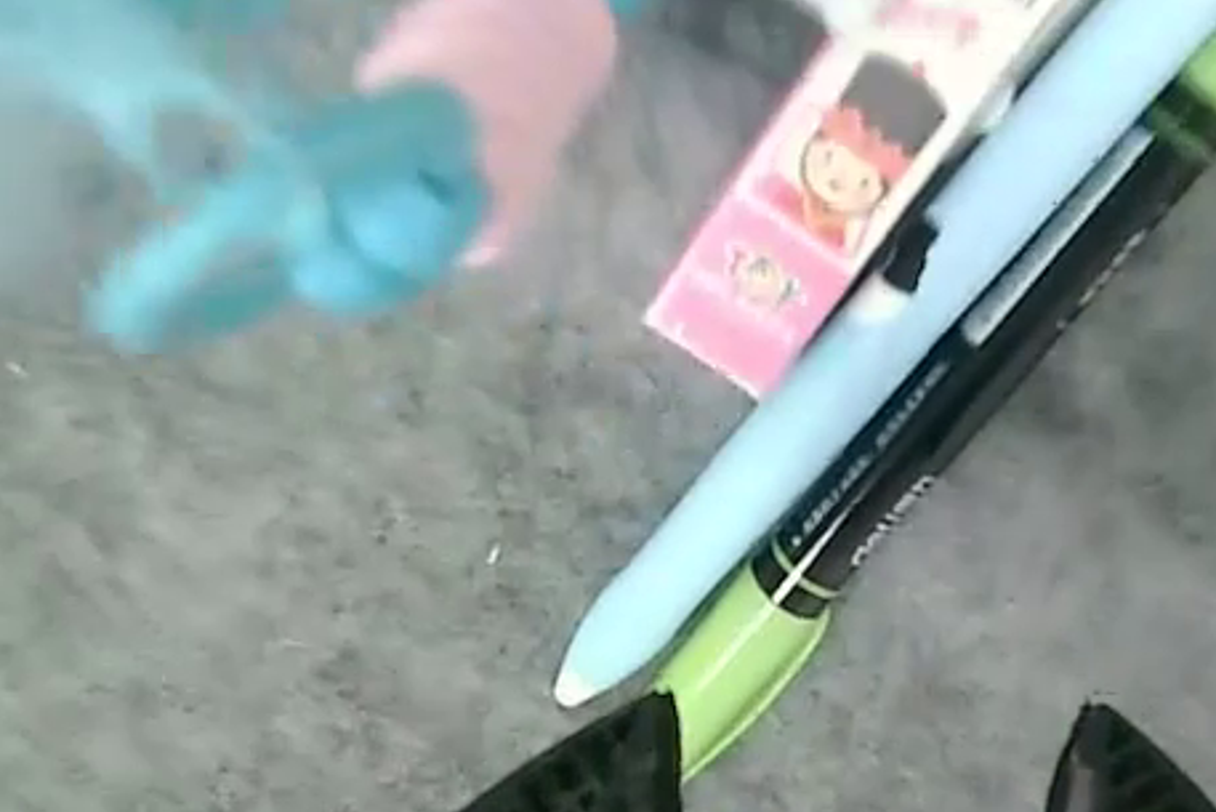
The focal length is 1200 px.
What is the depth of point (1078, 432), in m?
0.147
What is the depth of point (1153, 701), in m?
0.165
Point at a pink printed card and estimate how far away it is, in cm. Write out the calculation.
Position in the image: (884, 105)
Edges: (811, 62), (940, 161)
Size in the image = √((940 − 811)² + (161 − 62)²) = 163 px
True size ≈ 1.6 cm
Depth = focal length × true size / size in the image = 1200 × 1.6 / 163 = 11.8 cm
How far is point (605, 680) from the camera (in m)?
0.160
